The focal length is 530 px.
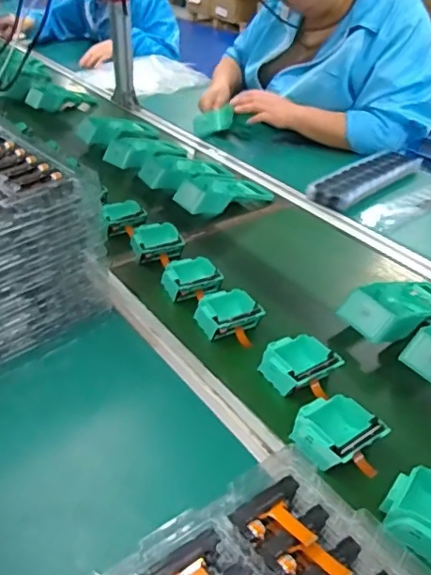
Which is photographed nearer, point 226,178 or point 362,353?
point 362,353

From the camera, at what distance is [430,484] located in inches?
20.42

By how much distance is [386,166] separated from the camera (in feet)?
3.790

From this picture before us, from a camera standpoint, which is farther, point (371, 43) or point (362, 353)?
point (371, 43)

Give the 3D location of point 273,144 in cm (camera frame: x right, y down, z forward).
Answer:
(14.5, -36.2, 137.8)

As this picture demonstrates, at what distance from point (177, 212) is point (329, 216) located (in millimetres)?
286

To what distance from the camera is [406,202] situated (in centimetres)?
104.6

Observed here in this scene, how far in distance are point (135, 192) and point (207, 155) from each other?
211 mm

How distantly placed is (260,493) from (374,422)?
7.43 inches

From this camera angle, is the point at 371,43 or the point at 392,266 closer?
the point at 392,266

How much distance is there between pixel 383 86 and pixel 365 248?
0.509 metres

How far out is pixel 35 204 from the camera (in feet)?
1.970

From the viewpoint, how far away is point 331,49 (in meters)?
1.286

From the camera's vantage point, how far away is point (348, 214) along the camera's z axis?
1033 millimetres

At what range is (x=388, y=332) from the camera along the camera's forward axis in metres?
0.707

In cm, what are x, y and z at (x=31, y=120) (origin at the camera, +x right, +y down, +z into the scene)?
(-50.5, -45.2, 144.0)

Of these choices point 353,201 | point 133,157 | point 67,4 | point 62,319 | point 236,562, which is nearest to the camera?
point 236,562

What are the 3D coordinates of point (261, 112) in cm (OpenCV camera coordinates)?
(10.5, -40.6, 126.5)

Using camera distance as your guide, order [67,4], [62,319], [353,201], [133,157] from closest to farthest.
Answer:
[62,319] < [353,201] < [133,157] < [67,4]

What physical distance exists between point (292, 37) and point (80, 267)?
101.2 cm

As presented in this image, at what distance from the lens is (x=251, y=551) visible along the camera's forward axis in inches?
15.55

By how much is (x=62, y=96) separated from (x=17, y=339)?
1072 mm

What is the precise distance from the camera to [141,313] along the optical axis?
2.431 feet
